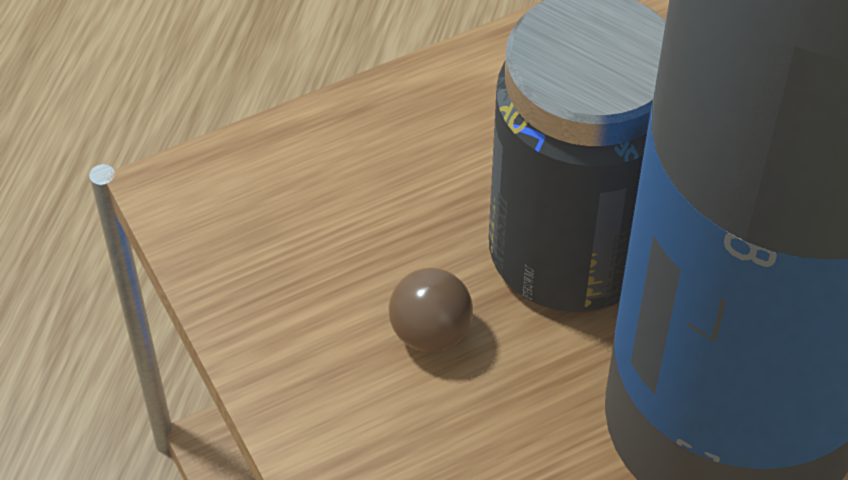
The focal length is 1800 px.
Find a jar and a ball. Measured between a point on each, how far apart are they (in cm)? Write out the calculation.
Jar: pixel (571, 148), depth ≈ 57.2 cm
Ball: pixel (430, 310), depth ≈ 61.6 cm
Difference in the image plane ≈ 6.9 cm
Depth difference = 61.6 - 57.2 = 4.4 cm
Total distance = sqrt(difference in the image plane^2 + depth difference^2) = sqrt(6.9^2 + 4.4^2) = 8.2 cm
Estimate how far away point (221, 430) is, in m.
0.84
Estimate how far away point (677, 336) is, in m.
0.53
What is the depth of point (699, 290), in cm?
50.6
